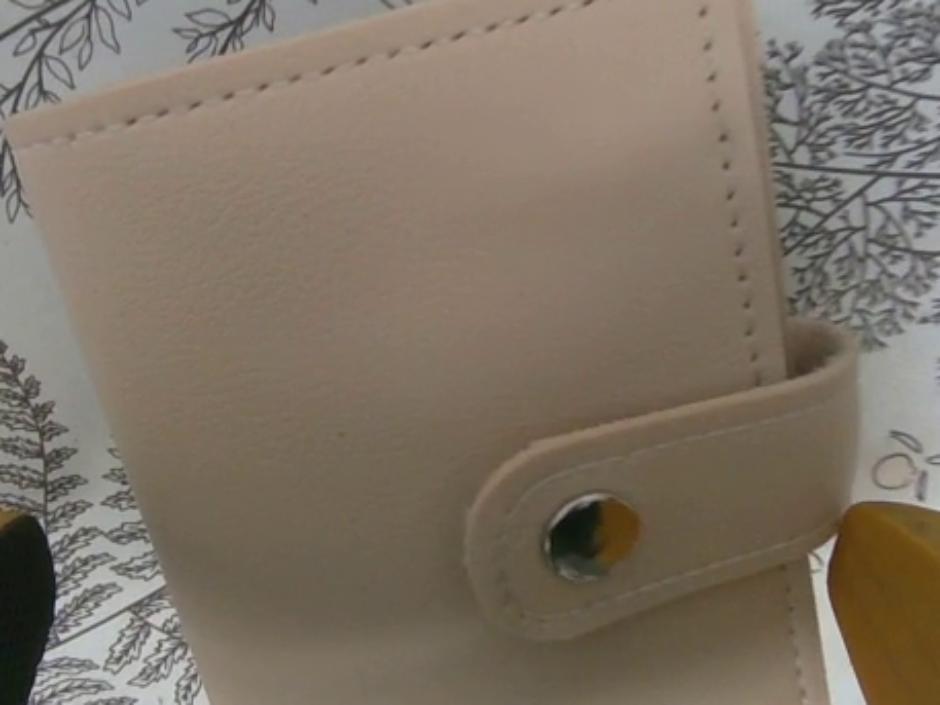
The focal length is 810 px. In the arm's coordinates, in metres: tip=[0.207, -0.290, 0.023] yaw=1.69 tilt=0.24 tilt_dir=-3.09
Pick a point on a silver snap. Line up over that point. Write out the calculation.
Silver snap: pixel (591, 535)
Going straight down, the gripper lands at: (437, 548)
Offset right in the image ≈ 0.015 m
Offset up in the image ≈ 0.009 m
Image right, in the arm's axes = (cos(yaw), sin(yaw)) = (cos(1.69), sin(1.69)) = (-0.119, 0.993)
Image up, in the arm's axes = (-sin(yaw), cos(yaw)) = (-0.993, -0.119)
Move = offset right · image right + offset up · image up = 0.015 · (-0.119, 0.993) + 0.009 · (-0.993, -0.119) = (-0.011, 0.014) m
New position = tip + move = (0.207, -0.290) + (-0.011, 0.014) = (0.196, -0.276) m
Distance to move = √((-0.011)² + 0.014²) = 0.018 m
Lined up already (within 0.02 m)? 0.018 < 0.02, so yes
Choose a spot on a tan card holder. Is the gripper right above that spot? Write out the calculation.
Tan card holder: pixel (486, 440)
Going straight down, the gripper lands at: (437, 548)
Offset right in the image ≈ 0.005 m
Offset up in the image ≈ 0.019 m
Image right, in the arm's axes = (cos(yaw), sin(yaw)) = (cos(1.69), sin(1.69)) = (-0.119, 0.993)
Image up, in the arm's axes = (-sin(yaw), cos(yaw)) = (-0.993, -0.119)
Move = offset right · image right + offset up · image up = 0.005 · (-0.119, 0.993) + 0.019 · (-0.993, -0.119) = (-0.019, 0.003) m
New position = tip + move = (0.207, -0.290) + (-0.019, 0.003) = (0.188, -0.287) m
Distance to move = √((-0.019)² + 0.003²) = 0.019 m
Lined up (within 0.02 m)? 0.019 < 0.02, so yes
